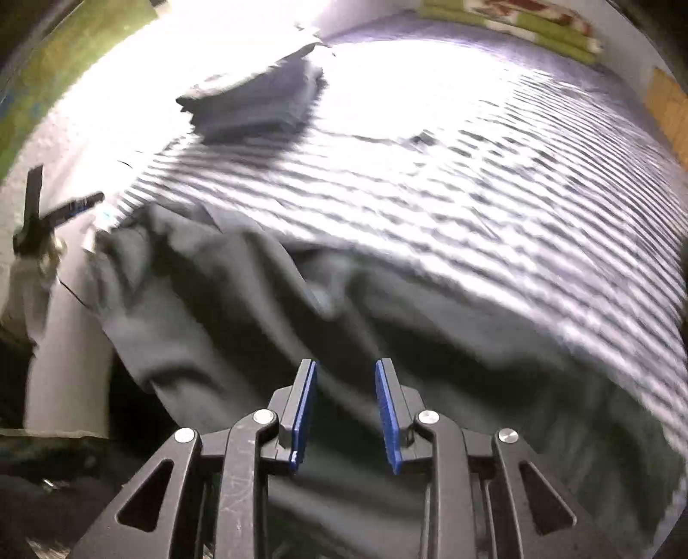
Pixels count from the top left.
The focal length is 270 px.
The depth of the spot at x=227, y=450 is 6.0 centimetres.
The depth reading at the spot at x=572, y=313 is 18.2 centimetres.
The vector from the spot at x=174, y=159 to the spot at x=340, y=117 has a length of 40.0 centimetres.
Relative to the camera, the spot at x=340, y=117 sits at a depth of 37.1 centimetres.
